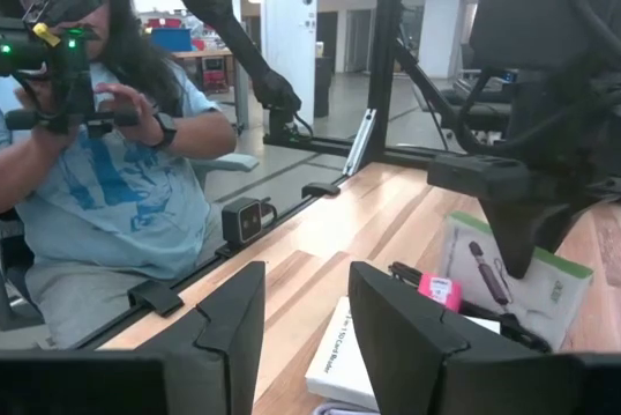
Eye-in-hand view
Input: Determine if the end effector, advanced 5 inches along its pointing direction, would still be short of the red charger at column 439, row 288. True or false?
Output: true
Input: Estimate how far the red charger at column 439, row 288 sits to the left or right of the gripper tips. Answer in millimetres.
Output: Estimate: 130 millimetres to the right.
